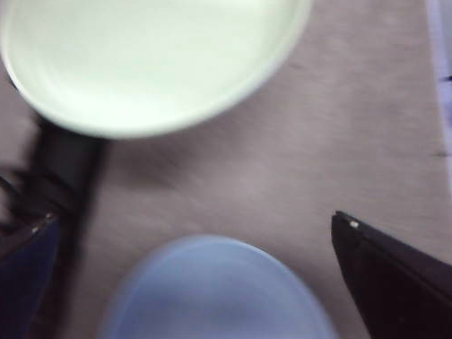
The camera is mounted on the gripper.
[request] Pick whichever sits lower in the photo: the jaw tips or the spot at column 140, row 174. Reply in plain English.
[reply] In the photo, the jaw tips appear lower than the spot at column 140, row 174.
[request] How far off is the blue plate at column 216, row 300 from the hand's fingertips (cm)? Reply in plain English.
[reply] From the end effector fingertips to the blue plate at column 216, row 300 it is 24.3 cm.
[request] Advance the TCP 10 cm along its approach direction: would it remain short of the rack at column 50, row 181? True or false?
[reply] true
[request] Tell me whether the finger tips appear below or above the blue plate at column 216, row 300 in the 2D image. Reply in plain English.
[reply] The finger tips appear above the blue plate at column 216, row 300 in the 2D image.
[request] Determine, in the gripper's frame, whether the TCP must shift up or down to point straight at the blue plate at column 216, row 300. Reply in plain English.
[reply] In gripper coordinates, the vertical direction toward the blue plate at column 216, row 300 is down.
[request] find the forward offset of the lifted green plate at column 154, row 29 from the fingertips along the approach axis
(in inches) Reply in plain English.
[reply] Along the tool axis, the lifted green plate at column 154, row 29 sits beyond the tool tip by 8.7 in.
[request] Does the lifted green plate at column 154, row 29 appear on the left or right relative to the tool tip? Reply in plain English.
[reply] For alignment with the lifted green plate at column 154, row 29, the direction of travel is left.
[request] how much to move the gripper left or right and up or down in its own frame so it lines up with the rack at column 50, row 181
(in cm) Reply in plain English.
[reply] The alignment correction needed for the rack at column 50, row 181 in the tool frame is 15.6 cm left and 11.8 cm down.
